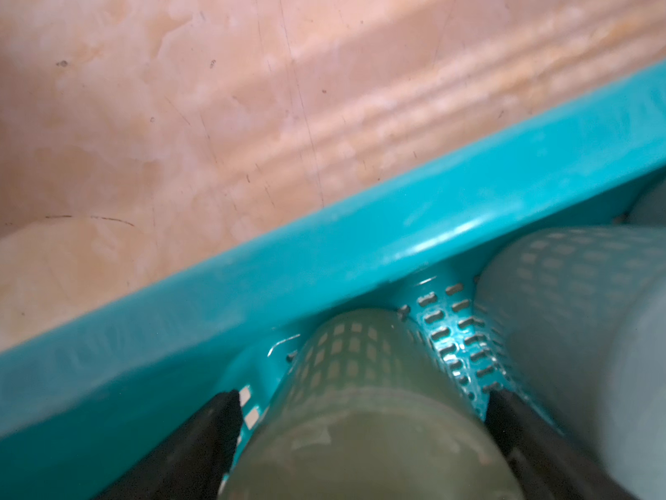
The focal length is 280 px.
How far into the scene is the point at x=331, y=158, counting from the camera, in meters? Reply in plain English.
Seen from the camera, the point at x=331, y=158 lies at a depth of 0.146 m.
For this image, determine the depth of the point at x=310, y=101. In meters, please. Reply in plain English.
In this image, the depth of the point at x=310, y=101 is roughly 0.144 m.
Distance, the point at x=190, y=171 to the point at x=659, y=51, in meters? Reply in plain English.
Going straight from the point at x=190, y=171 to the point at x=659, y=51 covers 0.247 m.
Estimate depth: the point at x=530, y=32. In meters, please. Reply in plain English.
The estimated depth of the point at x=530, y=32 from the camera is 0.130 m.
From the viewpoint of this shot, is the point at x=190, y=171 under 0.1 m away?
No.
